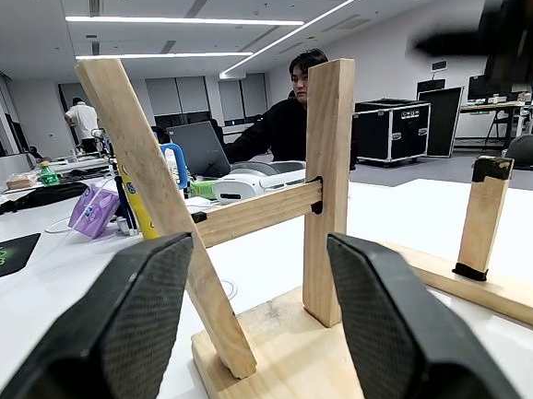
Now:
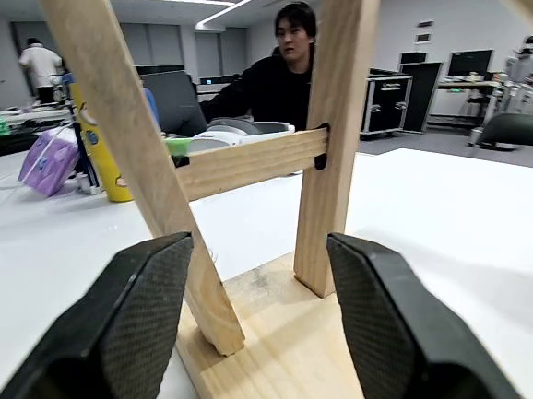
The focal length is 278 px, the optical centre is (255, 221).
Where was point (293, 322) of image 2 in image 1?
[301, 349]
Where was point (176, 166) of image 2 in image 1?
[195, 222]
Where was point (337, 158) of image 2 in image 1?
[330, 205]
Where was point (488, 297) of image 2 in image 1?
[492, 325]
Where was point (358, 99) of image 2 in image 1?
[343, 156]
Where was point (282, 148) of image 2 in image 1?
[282, 200]
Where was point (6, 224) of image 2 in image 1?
[58, 265]
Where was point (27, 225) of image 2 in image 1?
[75, 266]
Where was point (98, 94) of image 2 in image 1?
[141, 179]
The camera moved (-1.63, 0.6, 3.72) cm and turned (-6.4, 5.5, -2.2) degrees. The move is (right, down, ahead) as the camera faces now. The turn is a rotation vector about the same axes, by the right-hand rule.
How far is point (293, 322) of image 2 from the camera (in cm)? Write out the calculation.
Same point in image 1: (301, 349)
Lens distortion: small
Without the rotation = (301, 349) rotated by (6.4, -5.5, 2.2) degrees = (268, 313)
Disparity in x = 268 - 293 = -25 px
Pixels from centre = 268 - 255 = 13 px
Depth = (focal length * move right - pixels from centre * move ahead) / disparity = (278 * (-1.63) - 13 * 3.72) / (-25) = (-453.14 - 48.36) / (-25) = -501.5 / (-25) = 20.1 cm
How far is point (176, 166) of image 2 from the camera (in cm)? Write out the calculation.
Same point in image 1: (195, 222)
Lens distortion: small
Without the rotation = (195, 222) rotated by (6.4, -5.5, 2.2) degrees = (166, 188)
Disparity in y = 188 - 166 = 22 px
Pixels from centre = 188 - 221 = -33 px
Depth = (focal length * move down - pixels from centre * move ahead) / disparity = (278 * 0.6 - (-33) * 3.72) / 22 = (166.8 - (-122.76)) / 22 = 289.56 / 22 = 13.2 cm
